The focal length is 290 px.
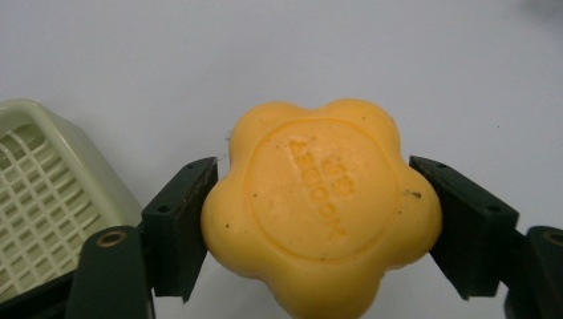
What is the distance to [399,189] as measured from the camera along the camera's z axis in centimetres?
6.8

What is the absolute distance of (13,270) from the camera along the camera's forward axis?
142 mm

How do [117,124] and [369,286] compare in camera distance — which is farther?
[117,124]

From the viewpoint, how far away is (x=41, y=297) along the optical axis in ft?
0.193

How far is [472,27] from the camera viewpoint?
214 millimetres

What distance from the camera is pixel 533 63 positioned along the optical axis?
20.1 centimetres

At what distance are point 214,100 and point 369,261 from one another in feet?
0.524

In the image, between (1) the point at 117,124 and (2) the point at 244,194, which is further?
(1) the point at 117,124

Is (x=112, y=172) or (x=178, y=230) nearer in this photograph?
(x=178, y=230)

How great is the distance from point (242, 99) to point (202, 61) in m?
0.045

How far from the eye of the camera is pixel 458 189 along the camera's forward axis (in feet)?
0.245

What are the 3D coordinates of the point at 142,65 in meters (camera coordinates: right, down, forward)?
(-0.101, -0.068, 0.208)

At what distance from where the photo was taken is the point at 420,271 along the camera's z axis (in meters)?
0.152

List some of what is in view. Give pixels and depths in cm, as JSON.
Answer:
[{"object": "yellow flower-shaped soap bar", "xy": [321, 205], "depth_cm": 6.5}]

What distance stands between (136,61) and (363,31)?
0.555ft

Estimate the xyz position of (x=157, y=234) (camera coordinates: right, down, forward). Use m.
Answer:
(-0.029, 0.017, 0.066)

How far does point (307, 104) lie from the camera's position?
0.192 meters
